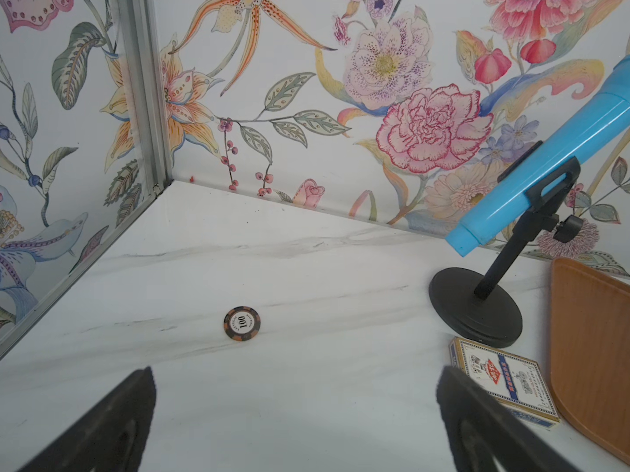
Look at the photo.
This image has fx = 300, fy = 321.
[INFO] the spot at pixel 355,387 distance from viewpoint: 30 centimetres.
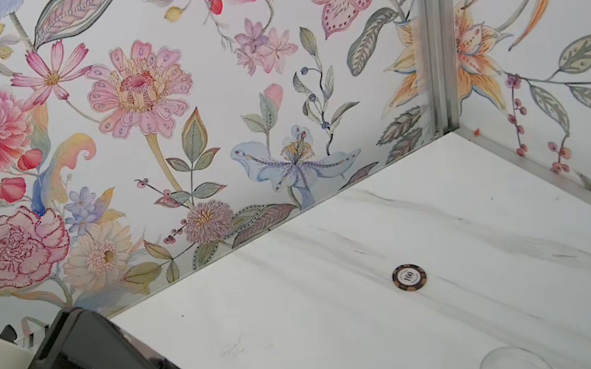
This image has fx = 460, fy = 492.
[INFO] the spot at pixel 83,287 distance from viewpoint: 73 centimetres.
